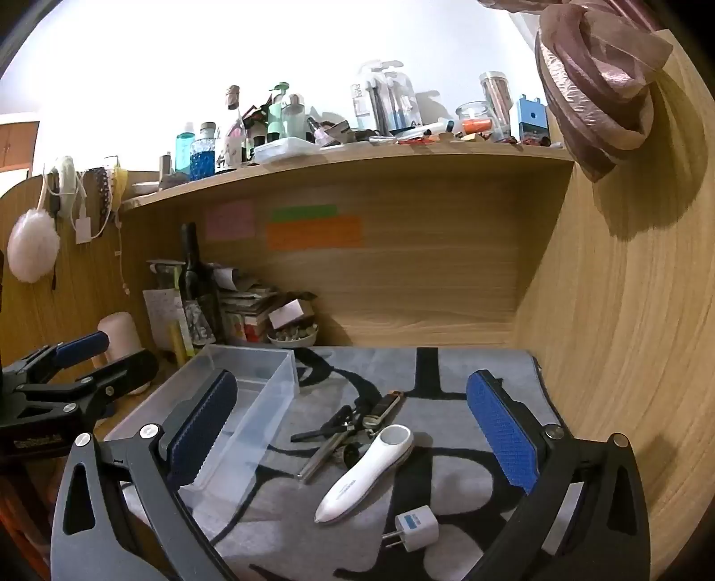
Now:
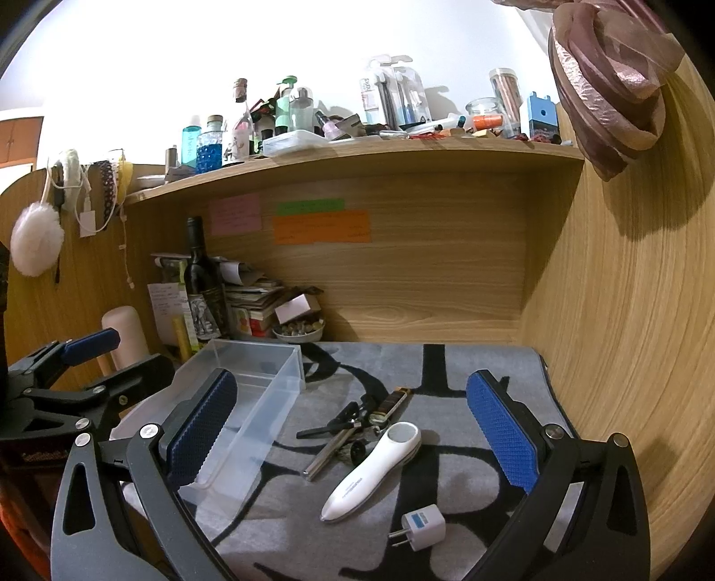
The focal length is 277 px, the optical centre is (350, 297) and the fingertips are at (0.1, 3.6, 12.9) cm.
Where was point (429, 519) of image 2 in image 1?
[422, 520]
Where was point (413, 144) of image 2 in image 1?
[402, 149]
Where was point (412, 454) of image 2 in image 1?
[405, 456]
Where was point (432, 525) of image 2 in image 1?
[425, 527]
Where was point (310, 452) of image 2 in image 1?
[304, 455]
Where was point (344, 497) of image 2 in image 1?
[337, 499]
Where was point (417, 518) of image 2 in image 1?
[410, 519]
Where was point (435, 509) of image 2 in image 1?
[427, 510]
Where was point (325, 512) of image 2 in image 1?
[319, 514]
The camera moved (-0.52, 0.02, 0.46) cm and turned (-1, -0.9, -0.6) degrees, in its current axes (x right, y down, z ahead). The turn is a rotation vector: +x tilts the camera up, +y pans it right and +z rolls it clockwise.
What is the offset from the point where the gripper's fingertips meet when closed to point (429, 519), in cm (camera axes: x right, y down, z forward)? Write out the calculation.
In image 1: (422, 520)
Lens distortion: too large to triangulate
Depth by eye ~ 16.8 cm
Right of the camera ~ 6.6 cm
Down from the camera ~ 18.5 cm
From the fingertips = (right, down, depth) - fingertips = (6.6, 18.5, 16.8) - (0.1, 3.6, 12.9) = (6.5, 14.9, 3.9) cm
Between the fingers? no
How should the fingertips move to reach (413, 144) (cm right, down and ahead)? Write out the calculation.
In image 1: (402, 149)
Lens distortion: too large to triangulate
Depth by eye ~ 27.3 cm
Right of the camera ~ 7.1 cm
Down from the camera ~ -17.3 cm
From the fingertips = (right, down, depth) - fingertips = (7.1, -17.3, 27.3) - (0.1, 3.6, 12.9) = (7.0, -20.9, 14.4) cm
Between the fingers? no
